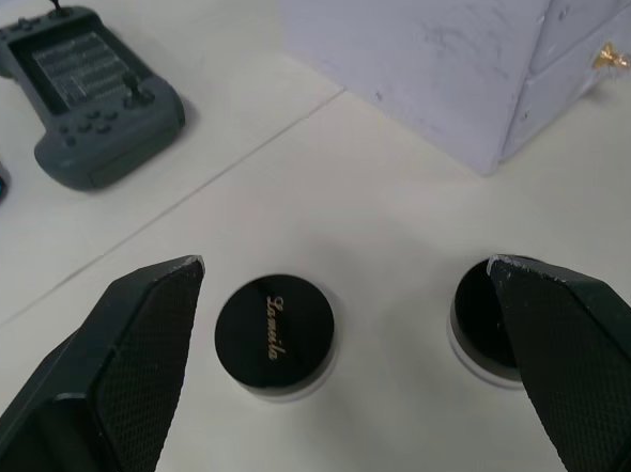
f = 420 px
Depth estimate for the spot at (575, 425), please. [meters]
About 0.071 m

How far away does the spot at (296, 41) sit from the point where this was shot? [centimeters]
About 31.1 cm

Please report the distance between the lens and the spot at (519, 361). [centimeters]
About 9.0 cm

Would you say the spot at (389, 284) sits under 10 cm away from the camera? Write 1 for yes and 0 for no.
0

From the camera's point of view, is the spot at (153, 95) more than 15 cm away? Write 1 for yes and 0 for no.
1

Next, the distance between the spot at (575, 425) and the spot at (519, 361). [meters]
About 0.019 m

